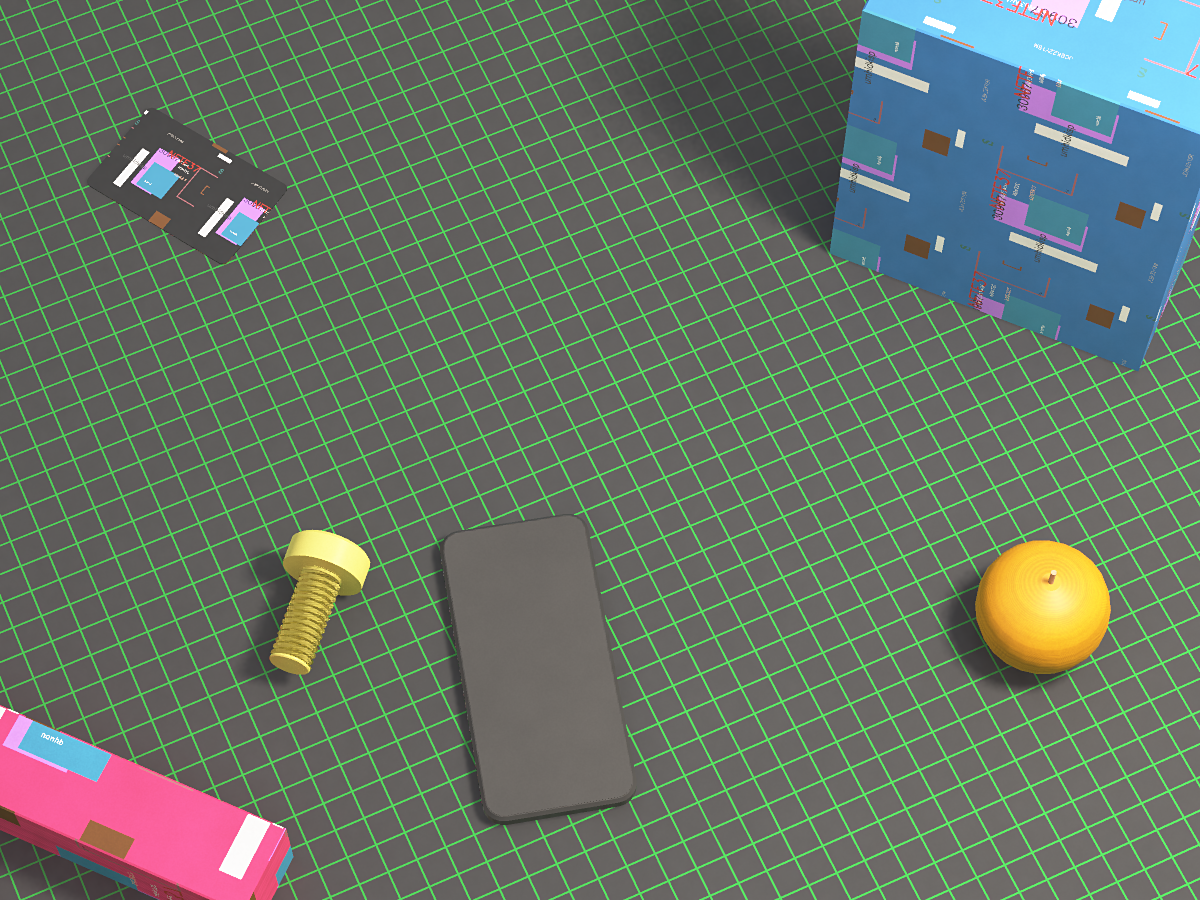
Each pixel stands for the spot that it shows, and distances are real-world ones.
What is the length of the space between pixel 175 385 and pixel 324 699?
0.18m

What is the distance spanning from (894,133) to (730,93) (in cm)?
17.4

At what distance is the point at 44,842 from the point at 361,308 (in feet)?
1.00

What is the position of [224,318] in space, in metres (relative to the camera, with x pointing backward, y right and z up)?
(-1.497, -0.181, 0.064)

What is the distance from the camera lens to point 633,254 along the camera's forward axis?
151.4 centimetres

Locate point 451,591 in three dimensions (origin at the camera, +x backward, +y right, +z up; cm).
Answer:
(-142.4, -6.8, -6.5)

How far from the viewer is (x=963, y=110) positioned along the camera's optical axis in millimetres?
1360

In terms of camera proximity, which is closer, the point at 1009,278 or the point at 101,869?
the point at 101,869

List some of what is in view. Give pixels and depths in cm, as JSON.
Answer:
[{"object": "bolt", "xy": [315, 593], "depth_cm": 140.2}]

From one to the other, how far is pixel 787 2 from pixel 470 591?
0.37 m

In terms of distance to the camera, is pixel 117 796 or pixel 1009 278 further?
pixel 1009 278

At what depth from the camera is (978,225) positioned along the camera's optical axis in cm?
143.4

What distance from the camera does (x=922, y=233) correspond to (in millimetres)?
1461

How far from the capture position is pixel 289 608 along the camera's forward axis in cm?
140.5

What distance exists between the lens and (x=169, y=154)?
1538mm

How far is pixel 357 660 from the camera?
141.8cm

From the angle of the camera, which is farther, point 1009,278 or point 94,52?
point 94,52

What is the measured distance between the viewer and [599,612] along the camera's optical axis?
4.657 ft
